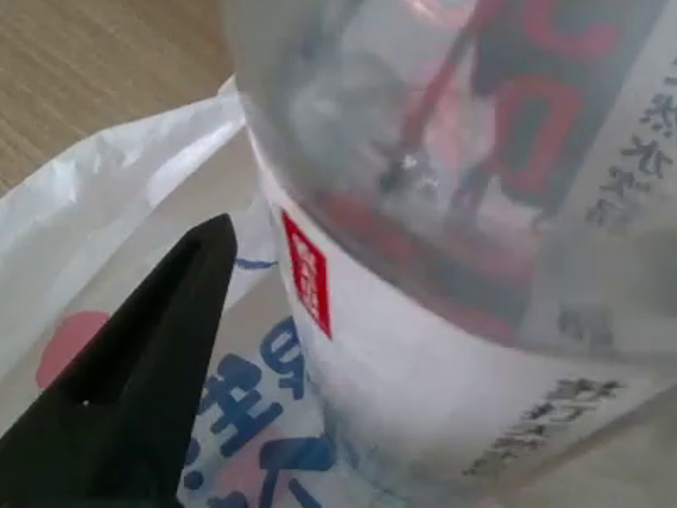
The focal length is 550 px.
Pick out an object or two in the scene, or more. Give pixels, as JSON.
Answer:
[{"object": "bottle", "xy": [544, 176]}]

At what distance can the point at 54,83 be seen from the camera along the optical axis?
24.7 cm

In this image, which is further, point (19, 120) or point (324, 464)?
point (19, 120)

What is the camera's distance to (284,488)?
16.7 centimetres

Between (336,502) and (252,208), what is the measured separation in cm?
9.2

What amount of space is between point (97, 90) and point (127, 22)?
41 mm

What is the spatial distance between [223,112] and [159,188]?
0.104 ft

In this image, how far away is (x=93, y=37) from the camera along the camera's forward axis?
0.850ft

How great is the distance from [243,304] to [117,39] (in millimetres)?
151

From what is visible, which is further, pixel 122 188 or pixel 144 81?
pixel 144 81

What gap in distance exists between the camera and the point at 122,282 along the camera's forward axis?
0.17 meters

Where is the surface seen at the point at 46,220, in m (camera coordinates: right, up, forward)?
(-0.085, 0.010, 0.173)

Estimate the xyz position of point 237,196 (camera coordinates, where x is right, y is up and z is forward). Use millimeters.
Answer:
(-31, 18, 176)

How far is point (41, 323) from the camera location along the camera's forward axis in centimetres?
16.6

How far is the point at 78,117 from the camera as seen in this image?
238 millimetres

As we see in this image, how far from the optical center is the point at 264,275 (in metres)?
0.18

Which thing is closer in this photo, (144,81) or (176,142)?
(176,142)

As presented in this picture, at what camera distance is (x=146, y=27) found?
10.30 inches
